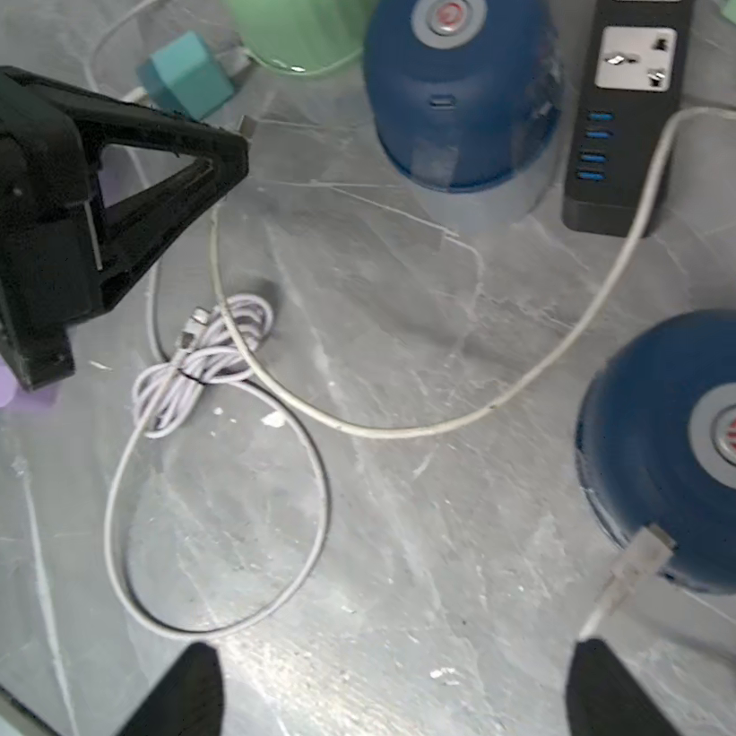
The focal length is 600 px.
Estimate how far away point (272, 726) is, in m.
0.300
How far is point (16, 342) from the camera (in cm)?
18.5
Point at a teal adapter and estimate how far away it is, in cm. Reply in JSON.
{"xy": [186, 78], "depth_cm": 37.4}
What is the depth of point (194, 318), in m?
0.368
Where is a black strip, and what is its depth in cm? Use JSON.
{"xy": [628, 78], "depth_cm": 30.1}
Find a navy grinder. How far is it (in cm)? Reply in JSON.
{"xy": [459, 66], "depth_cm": 23.2}
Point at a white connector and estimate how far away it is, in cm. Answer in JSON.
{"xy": [640, 557], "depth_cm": 17.9}
